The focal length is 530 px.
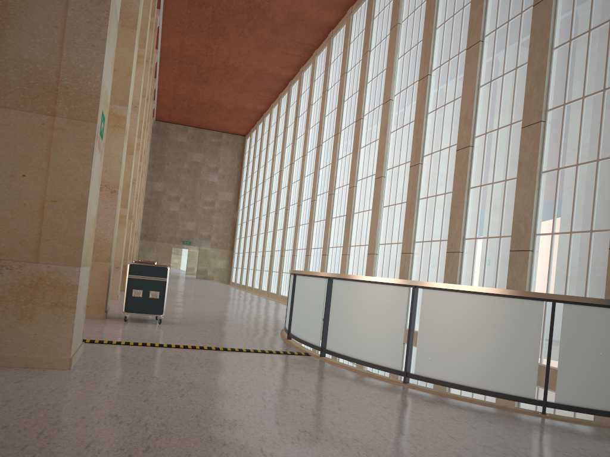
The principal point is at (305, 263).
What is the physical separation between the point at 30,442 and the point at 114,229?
33.1ft

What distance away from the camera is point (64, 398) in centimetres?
596

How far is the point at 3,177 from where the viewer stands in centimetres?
721

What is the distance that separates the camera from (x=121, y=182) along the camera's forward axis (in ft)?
47.5

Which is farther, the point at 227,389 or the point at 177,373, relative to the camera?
the point at 177,373

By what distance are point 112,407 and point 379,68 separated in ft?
77.3

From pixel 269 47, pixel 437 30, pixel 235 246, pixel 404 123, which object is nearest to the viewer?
pixel 437 30

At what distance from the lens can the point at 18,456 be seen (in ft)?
13.7

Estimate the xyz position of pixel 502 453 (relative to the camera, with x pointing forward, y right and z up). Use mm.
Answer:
(5607, 2100, -2024)

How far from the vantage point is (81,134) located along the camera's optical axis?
7.46 meters

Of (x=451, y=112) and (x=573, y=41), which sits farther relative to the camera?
(x=451, y=112)

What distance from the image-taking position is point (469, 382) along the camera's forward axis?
8195mm

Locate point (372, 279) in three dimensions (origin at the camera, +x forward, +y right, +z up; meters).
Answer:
(9.64, 1.24, -0.30)

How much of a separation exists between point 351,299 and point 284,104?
123ft

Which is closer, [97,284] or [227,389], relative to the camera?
[227,389]

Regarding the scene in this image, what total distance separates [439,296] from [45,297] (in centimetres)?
596

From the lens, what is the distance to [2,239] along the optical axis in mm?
7208

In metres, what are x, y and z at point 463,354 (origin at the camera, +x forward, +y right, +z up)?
(8.29, 2.49, -1.44)

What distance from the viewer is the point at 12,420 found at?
16.5 feet

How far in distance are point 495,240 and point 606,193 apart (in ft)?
13.1

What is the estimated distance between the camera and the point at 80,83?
7.45 metres

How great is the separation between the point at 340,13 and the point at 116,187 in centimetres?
2279

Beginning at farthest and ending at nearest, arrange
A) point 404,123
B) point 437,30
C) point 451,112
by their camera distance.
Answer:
point 404,123 → point 437,30 → point 451,112
